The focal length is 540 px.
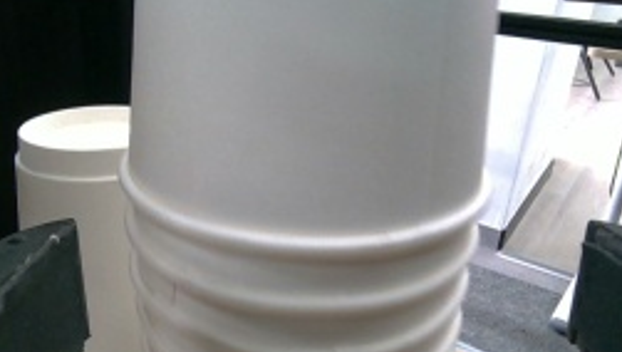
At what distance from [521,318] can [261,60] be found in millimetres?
1587

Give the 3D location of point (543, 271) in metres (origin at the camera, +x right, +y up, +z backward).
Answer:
(0.716, -0.297, -1.687)

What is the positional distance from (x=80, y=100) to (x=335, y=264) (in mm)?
1351

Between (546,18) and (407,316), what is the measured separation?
1.02 meters

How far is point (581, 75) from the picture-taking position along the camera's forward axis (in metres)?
3.81

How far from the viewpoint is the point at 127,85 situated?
138.5cm

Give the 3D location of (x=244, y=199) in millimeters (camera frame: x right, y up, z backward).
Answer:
(-12, -4, -98)

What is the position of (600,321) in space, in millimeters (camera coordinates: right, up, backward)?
(47, -24, -88)

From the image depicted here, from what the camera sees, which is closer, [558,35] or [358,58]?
[358,58]

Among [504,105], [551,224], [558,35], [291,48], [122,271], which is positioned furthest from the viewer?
[551,224]

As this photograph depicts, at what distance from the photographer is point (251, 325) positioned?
0.10m

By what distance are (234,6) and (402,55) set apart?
2.9 cm

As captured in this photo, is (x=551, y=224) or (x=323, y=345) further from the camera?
(x=551, y=224)

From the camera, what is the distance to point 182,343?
0.11m

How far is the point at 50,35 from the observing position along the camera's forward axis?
1205 mm

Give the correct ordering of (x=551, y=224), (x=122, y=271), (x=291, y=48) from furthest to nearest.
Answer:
1. (x=551, y=224)
2. (x=122, y=271)
3. (x=291, y=48)

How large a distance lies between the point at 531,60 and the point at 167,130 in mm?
1694

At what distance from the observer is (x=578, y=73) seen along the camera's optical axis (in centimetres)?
379.8

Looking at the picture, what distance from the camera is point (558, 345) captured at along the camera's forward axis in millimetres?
1406

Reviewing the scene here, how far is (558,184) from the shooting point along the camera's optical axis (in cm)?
229.7

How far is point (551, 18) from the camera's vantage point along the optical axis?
1000mm

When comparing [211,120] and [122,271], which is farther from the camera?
[122,271]

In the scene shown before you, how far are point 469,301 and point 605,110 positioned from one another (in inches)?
89.73
